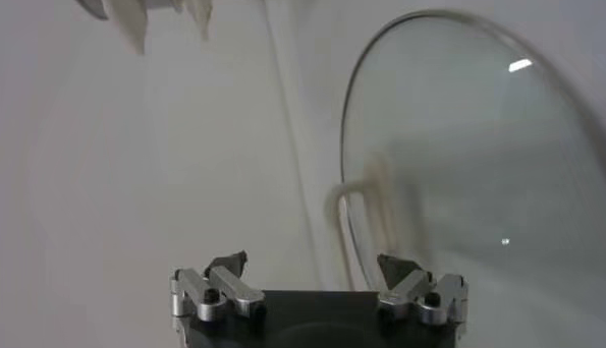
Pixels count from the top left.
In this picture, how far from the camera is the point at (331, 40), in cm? 36.2 centimeters
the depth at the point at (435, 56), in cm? 21.5 centimeters
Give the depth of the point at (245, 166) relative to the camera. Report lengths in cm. 60.6 centimeters
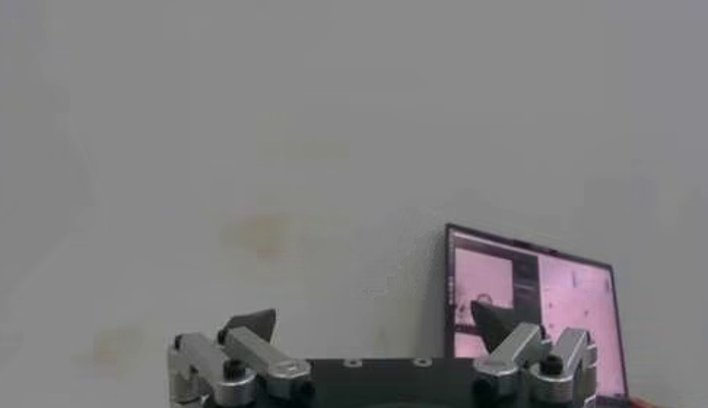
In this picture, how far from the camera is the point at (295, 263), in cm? 70.1 centimeters
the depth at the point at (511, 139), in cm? 85.4 centimeters
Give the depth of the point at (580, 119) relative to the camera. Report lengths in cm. 91.3 centimeters
